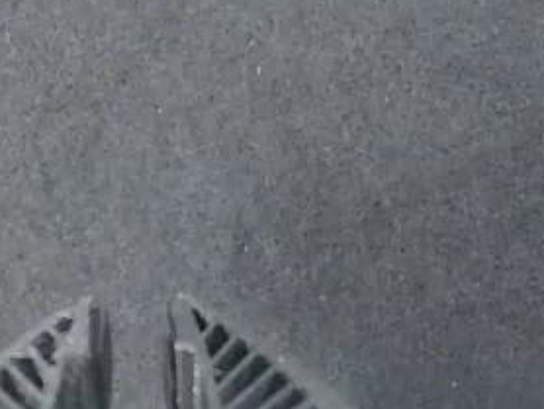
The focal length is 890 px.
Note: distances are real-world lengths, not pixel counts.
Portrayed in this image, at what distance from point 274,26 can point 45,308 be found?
0.239 feet

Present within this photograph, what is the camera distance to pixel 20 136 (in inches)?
7.14

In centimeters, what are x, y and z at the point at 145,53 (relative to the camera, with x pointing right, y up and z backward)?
(-2.6, 3.1, -18.2)

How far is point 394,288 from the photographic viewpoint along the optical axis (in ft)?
0.547

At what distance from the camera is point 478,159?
0.559 ft

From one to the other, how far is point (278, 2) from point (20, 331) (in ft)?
0.276

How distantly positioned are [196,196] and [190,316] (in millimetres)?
53

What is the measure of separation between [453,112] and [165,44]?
0.194 feet

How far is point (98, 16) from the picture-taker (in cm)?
18.5

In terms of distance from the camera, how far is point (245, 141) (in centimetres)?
17.6

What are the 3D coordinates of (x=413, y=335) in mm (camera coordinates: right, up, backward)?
(26, -24, -165)

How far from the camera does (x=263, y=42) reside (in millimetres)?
180

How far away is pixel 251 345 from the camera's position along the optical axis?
11.6 centimetres

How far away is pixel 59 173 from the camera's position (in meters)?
0.179

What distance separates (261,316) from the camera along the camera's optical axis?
168mm

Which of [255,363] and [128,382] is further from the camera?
[128,382]

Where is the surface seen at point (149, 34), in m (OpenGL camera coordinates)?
(-0.025, 0.035, -0.183)

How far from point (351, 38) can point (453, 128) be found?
2.7 centimetres

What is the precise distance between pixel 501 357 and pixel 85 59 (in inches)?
3.95
